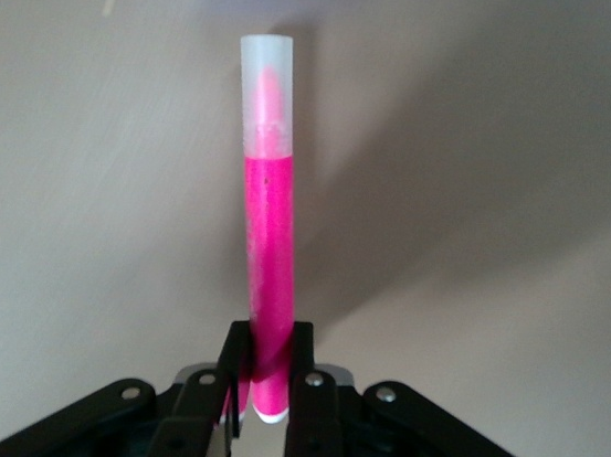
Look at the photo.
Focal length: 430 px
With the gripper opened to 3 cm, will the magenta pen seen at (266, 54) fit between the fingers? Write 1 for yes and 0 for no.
1
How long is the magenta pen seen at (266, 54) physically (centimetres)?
About 13.1 cm.
